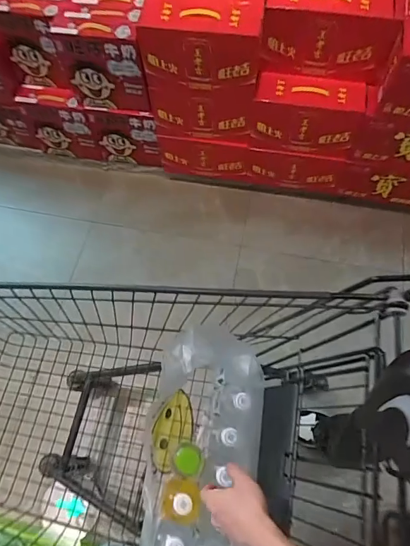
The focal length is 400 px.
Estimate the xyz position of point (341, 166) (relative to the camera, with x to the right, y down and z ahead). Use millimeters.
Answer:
(470, -369, 1365)

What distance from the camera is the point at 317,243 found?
1.553 meters

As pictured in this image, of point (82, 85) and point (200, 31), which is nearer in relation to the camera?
point (200, 31)

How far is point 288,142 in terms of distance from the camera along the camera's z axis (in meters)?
1.308

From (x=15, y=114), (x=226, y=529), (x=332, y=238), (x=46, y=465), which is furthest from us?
(x=332, y=238)

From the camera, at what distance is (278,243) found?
4.997 ft

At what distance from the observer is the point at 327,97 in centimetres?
121.6

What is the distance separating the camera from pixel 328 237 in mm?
1608

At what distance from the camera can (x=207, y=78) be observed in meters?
1.146

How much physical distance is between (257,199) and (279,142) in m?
0.298

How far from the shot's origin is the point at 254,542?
0.429 m

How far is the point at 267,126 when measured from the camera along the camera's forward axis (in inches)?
49.73

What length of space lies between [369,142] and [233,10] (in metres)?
0.560

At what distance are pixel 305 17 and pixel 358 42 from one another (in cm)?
16.9

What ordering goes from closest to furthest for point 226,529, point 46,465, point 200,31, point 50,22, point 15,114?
point 226,529 < point 46,465 < point 200,31 < point 50,22 < point 15,114

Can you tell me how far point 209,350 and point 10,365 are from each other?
1.691 feet

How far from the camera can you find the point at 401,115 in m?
1.117

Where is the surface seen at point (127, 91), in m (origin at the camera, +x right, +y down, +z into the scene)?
(-0.245, -0.575, 1.256)

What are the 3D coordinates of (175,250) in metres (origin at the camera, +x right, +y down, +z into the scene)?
(-0.112, -0.087, 1.501)

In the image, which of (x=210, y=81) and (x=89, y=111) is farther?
(x=89, y=111)

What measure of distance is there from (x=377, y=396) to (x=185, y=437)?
621 mm

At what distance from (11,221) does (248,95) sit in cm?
98.2

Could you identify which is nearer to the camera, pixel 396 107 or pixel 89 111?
pixel 396 107
